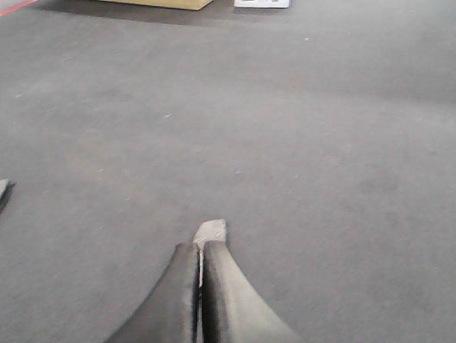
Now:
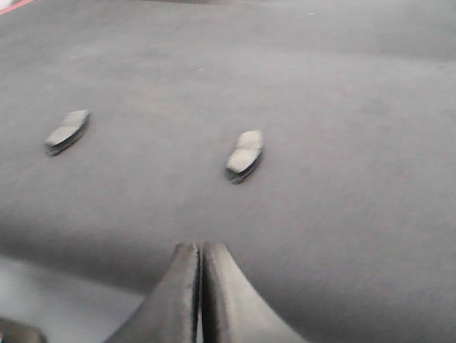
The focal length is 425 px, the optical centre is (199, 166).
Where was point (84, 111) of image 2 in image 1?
[5, 182]
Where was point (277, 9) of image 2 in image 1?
[268, 33]
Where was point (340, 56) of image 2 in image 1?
[338, 99]
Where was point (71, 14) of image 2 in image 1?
[31, 36]
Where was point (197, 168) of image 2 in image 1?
[135, 281]
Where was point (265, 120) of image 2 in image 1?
[236, 198]
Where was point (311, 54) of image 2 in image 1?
[303, 96]
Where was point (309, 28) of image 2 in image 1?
[304, 59]
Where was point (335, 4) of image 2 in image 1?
[336, 27]
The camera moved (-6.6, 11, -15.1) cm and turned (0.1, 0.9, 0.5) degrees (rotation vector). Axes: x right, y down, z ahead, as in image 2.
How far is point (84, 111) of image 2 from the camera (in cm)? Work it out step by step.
Same point in image 1: (5, 182)
Lens distortion: small
Corrected for the turn = (5, 182) rotated by (-0.1, -0.9, -0.5) degrees = (-3, 185)
Disparity in x = -3 − 84 = -87 px
Pixels from centre = -3 − 199 = -202 px
Depth = (focal length × move right − pixels from centre × move ahead) / disparity = (425 × (-6.6) − (-202) × (-15.1)) / (-87) = (-2805 − 3050.2) / (-87) = -5855.2 / (-87) = 67.3 cm
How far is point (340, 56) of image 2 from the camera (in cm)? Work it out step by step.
Same point in image 1: (338, 99)
Lens distortion: small
Corrected for the turn = (338, 99) rotated by (-0.1, -0.9, -0.5) degrees = (330, 99)
Disparity in y = 99 − 56 = 43 px
Pixels from centre = 99 − 166 = -67 px
Depth = (focal length × move down − pixels from centre × move ahead) / disparity = (425 × 11 − (-67) × (-15.1)) / 43 = (4675 − 1011.7) / 43 = 3663.3 / 43 = 85.2 cm
